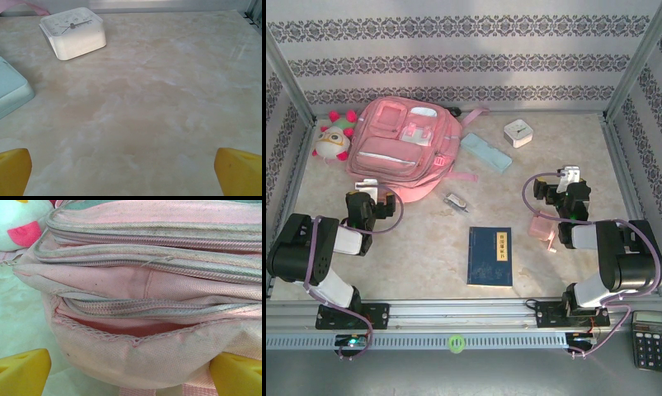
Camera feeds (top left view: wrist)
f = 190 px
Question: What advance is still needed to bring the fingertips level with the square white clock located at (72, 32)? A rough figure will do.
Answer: 22 centimeters along the approach axis.

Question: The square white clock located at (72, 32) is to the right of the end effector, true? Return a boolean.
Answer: False

